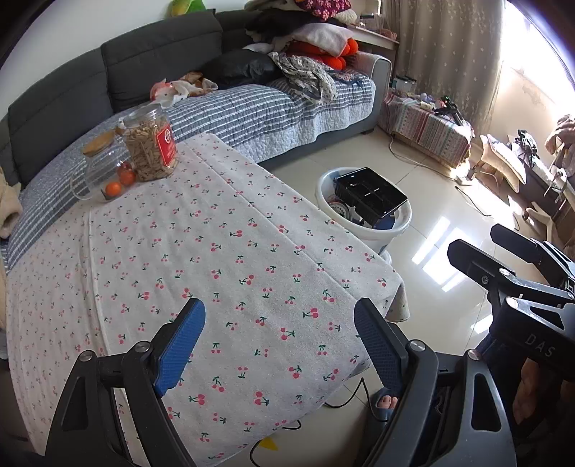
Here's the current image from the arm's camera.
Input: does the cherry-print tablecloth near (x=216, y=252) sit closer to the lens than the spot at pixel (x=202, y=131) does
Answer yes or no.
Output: yes
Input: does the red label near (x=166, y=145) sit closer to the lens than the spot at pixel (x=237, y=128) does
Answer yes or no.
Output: yes
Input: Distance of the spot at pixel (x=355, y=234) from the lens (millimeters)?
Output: 326 millimeters
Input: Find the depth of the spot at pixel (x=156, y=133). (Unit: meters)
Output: 0.326 meters
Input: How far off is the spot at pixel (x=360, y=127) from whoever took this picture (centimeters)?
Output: 108.8 centimeters
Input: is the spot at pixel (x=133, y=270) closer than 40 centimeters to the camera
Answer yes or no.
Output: yes
